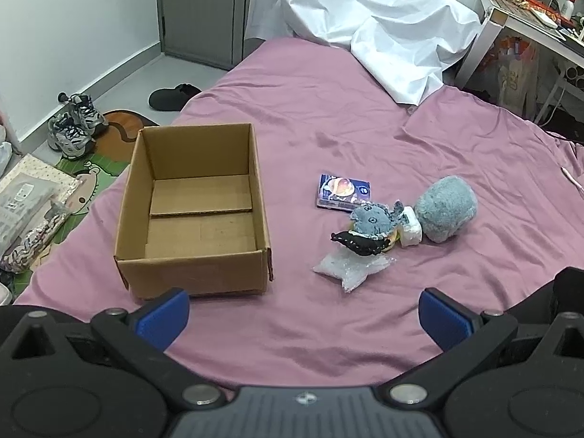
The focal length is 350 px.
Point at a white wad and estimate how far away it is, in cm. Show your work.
Pixel: (409, 226)
Endpoints: (405, 206), (411, 245)
Apparent size = √((411 − 405)² + (245 − 206)²) = 39 px
True size ≈ 4.9 cm
Distance = focal length × true size ÷ apparent size = 350 × 4.9 ÷ 39 = 44.0 cm
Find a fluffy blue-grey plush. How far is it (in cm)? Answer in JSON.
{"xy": [446, 208], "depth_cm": 39.5}
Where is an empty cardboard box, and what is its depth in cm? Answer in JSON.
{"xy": [195, 217], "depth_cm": 42.9}
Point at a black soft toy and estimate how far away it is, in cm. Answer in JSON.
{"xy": [358, 241], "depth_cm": 35.7}
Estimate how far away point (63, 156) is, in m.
1.031
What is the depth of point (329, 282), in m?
0.393
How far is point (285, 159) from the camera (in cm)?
51.3
